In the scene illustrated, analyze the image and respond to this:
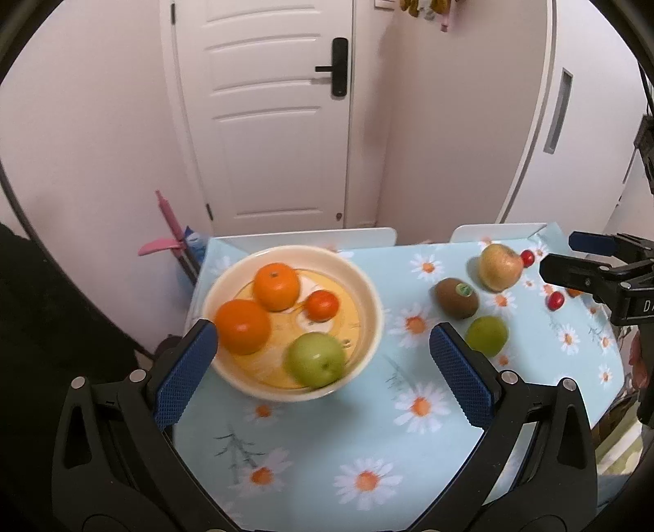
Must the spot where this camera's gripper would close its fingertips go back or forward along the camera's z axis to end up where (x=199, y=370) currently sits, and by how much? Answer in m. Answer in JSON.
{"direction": "back", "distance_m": 0.045}

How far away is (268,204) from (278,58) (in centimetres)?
75.1

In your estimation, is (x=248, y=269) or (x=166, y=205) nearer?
(x=248, y=269)

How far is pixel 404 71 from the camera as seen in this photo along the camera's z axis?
0.78m

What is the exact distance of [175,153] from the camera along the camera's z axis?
96.2cm

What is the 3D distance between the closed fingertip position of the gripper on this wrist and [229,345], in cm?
14.7

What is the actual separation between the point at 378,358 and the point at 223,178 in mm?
1176

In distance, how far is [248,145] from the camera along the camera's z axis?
1.07 meters

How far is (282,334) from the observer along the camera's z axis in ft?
0.89

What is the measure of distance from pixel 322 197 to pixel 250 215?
16.22 inches

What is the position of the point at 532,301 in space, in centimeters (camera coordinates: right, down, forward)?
(33.3, 8.2, 29.6)

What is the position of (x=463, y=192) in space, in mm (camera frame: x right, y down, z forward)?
(372, -156, 592)

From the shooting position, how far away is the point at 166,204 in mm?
383

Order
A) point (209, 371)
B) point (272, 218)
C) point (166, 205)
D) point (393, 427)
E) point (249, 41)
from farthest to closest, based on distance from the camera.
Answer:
point (272, 218) > point (249, 41) > point (166, 205) > point (209, 371) > point (393, 427)

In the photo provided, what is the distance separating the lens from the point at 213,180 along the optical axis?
1.16 m

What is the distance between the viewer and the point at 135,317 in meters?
0.65

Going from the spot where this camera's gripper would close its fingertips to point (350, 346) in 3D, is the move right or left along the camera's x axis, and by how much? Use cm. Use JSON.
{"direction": "right", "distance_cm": 2.8}

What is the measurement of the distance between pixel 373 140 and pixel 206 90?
2.669 ft

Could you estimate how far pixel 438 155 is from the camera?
0.69m

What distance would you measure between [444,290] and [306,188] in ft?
3.53

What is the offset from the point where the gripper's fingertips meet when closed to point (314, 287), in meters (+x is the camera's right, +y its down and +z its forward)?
(-0.013, 0.012, 0.191)

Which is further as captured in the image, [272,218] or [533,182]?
[272,218]

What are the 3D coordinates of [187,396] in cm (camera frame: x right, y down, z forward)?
(-5.1, 5.4, 7.2)

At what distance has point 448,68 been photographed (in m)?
0.51

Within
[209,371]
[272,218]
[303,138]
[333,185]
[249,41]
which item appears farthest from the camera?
[272,218]

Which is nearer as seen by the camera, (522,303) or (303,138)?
(522,303)

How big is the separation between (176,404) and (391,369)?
233 mm
